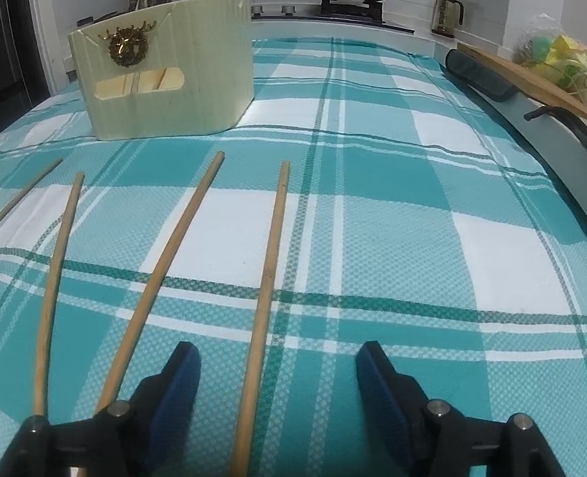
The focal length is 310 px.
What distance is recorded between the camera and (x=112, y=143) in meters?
0.251

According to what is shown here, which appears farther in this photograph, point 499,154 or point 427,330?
point 499,154

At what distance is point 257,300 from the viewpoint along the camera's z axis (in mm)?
136

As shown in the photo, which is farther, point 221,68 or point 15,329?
point 221,68

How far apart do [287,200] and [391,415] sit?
5.40 inches

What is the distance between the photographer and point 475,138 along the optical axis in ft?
0.907

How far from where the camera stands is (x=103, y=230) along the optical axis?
167 mm

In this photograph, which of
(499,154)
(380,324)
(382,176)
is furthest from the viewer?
(499,154)

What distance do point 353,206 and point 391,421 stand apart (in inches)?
5.16

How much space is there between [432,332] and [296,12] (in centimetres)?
93.4

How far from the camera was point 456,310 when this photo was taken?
0.433ft

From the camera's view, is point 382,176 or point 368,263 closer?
point 368,263

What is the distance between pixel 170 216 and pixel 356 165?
133 mm

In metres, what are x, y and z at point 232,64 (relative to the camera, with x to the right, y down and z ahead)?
(-0.051, -0.152, 0.235)

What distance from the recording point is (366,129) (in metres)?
0.264

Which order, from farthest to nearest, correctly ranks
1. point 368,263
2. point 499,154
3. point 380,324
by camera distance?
point 499,154 > point 368,263 > point 380,324

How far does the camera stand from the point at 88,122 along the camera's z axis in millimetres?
307

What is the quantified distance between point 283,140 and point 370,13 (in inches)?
30.96

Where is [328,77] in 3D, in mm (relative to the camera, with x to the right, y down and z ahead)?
(51, -226, 389)

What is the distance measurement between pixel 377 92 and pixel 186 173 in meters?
0.264

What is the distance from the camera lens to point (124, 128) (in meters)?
0.248

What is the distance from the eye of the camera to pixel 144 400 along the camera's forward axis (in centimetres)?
7.0

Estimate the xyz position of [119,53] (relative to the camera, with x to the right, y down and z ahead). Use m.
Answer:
(-0.138, -0.156, 0.190)
